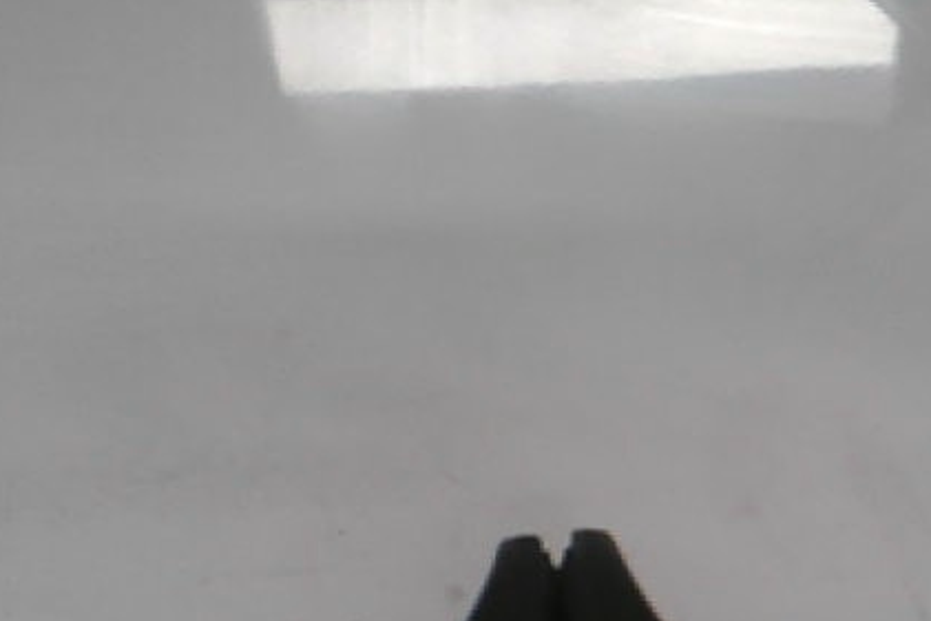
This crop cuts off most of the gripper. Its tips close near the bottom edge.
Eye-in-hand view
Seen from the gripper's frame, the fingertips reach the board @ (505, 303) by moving 0.8 cm to the left, 1.8 cm up and 5.2 cm forward.
